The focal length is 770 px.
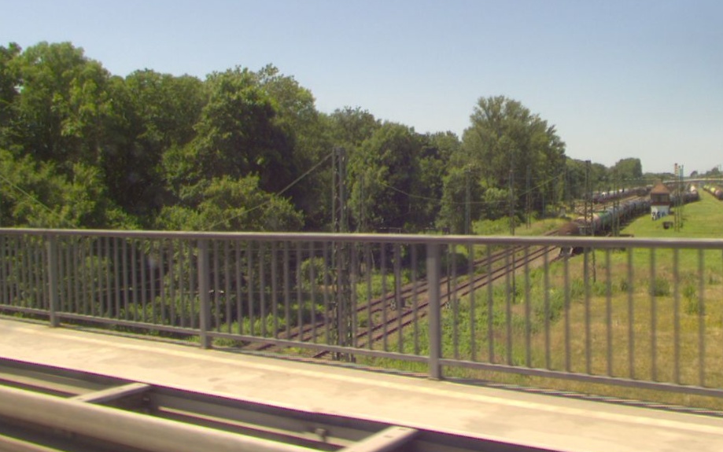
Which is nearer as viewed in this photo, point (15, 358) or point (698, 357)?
point (15, 358)

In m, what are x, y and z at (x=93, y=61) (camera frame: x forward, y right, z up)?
(78.77, -26.94, 15.94)

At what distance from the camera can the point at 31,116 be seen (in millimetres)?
73489

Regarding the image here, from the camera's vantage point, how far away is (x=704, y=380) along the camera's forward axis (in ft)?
122

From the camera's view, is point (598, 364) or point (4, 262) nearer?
point (4, 262)

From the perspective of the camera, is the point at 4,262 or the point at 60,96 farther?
the point at 60,96

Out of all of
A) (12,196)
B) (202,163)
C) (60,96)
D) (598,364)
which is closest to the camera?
(598,364)

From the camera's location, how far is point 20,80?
80.6m

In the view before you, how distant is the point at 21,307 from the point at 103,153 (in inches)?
2853

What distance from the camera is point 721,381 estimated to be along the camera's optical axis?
36.9 metres

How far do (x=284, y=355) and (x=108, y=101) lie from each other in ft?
132

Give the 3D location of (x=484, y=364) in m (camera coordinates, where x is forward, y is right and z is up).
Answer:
(38.30, 6.13, -6.61)

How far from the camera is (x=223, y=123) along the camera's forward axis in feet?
248

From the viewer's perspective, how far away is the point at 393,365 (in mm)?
40242

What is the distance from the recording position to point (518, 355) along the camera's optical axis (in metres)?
40.8

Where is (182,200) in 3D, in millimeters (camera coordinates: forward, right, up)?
(75928, -17332, 2377)

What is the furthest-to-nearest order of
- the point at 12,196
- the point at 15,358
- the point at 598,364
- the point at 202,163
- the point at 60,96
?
1. the point at 202,163
2. the point at 60,96
3. the point at 12,196
4. the point at 598,364
5. the point at 15,358

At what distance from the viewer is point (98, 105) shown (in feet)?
235

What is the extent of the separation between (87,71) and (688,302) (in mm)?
57136

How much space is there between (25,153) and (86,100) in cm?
729

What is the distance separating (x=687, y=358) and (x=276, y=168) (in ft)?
155

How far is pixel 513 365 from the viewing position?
38.7 meters

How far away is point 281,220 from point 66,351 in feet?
190
